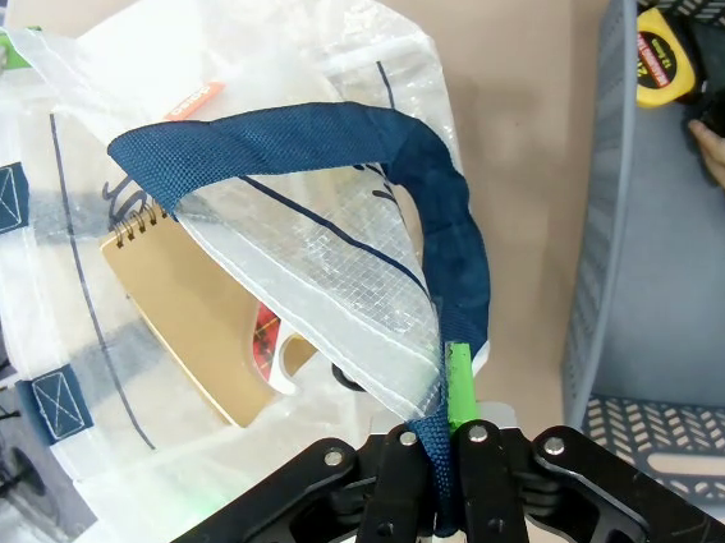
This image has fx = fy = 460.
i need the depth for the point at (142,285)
Approx. 24.2 centimetres
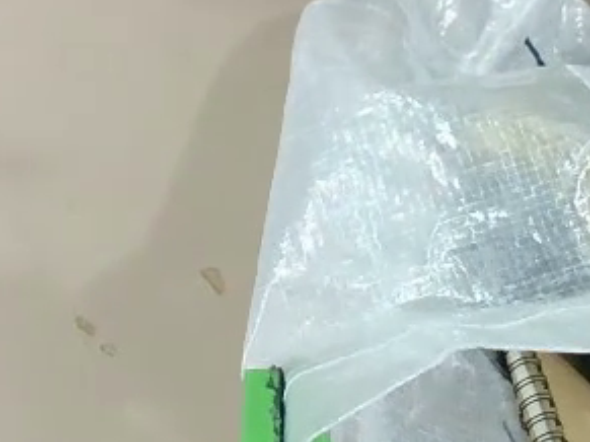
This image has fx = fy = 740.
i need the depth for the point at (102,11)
Approx. 29.9 centimetres
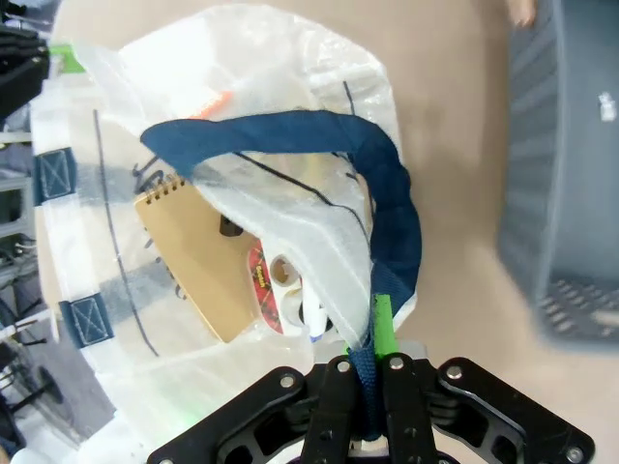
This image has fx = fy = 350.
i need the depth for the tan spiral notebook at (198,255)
Approx. 28.4 centimetres
